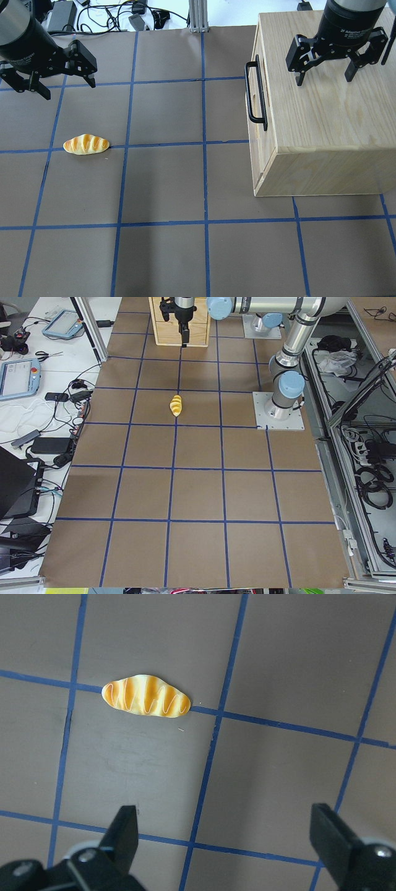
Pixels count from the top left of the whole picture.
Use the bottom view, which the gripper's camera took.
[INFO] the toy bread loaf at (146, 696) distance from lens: 42.9 centimeters
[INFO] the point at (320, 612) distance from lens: 44.4 centimeters
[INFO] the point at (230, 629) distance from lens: 44.5 centimeters
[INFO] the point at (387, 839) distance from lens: 51.8 centimeters
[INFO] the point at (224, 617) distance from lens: 44.2 centimeters
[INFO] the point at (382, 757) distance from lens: 48.9 centimeters
